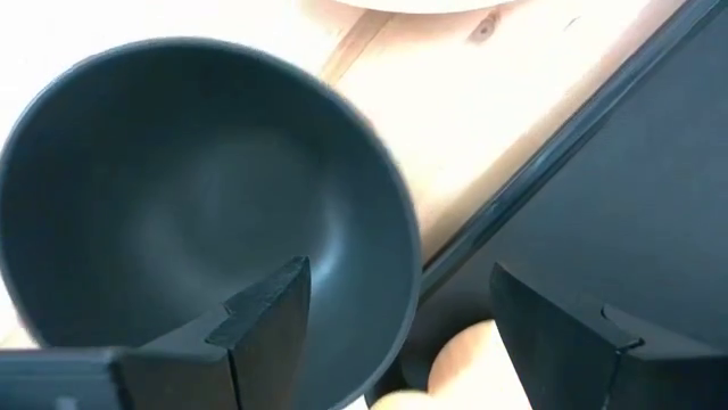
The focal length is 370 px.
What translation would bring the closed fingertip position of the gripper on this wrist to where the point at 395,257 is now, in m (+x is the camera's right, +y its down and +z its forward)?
(0.001, 0.001, 0.040)

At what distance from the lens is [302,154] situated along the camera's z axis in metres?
0.177

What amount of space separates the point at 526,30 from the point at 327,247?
0.479 feet

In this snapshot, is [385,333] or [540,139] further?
[540,139]

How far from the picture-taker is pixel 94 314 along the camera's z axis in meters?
0.155

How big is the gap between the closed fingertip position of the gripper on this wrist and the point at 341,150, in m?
0.066

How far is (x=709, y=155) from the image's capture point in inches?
7.31

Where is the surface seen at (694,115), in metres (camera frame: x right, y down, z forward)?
(0.163, -0.046, 0.181)

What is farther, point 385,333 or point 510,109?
point 510,109

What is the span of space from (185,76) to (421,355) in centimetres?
18.5

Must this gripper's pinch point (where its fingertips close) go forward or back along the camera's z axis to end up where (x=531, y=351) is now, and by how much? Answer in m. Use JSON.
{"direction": "back", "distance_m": 0.027}

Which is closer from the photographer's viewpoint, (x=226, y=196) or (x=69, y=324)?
(x=69, y=324)

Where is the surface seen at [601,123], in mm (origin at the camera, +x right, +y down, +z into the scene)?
(117, -43, 183)

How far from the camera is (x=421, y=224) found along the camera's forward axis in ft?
0.664

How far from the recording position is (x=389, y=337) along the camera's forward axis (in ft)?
0.463

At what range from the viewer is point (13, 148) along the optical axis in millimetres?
121

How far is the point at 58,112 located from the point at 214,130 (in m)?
0.058

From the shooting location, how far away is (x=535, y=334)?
8.1 cm

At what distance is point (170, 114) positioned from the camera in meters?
0.155

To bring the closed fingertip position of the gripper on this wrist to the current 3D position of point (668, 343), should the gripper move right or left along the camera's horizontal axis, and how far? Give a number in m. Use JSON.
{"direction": "right", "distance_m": 0.039}

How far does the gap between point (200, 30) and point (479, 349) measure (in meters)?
0.211

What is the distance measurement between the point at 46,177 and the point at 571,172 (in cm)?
23.1

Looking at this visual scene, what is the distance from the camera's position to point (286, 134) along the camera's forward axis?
0.563 feet

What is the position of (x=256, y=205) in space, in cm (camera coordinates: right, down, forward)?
(-5.7, -0.2, 18.9)
